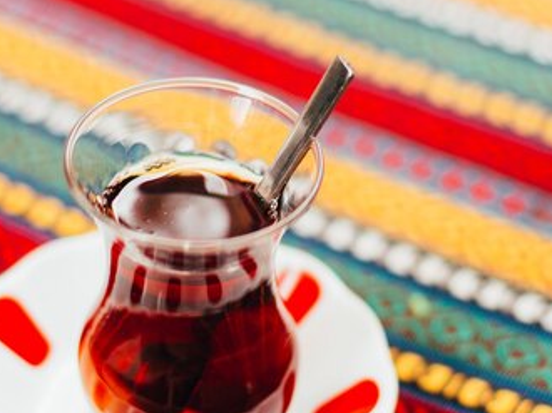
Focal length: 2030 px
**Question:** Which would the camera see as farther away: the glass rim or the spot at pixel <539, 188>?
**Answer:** The spot at pixel <539, 188>

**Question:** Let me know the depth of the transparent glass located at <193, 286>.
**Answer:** ~462 mm

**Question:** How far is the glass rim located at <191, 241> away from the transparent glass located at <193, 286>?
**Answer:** ~20 mm

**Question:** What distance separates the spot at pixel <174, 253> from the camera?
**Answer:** ~454 mm

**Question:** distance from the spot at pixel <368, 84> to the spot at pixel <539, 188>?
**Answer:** ~69 mm

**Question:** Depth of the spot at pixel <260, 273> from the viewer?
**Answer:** ~471 mm

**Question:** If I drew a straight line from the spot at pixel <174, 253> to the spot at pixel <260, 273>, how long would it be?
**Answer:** ~27 mm

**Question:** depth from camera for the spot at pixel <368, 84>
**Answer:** ~633 mm

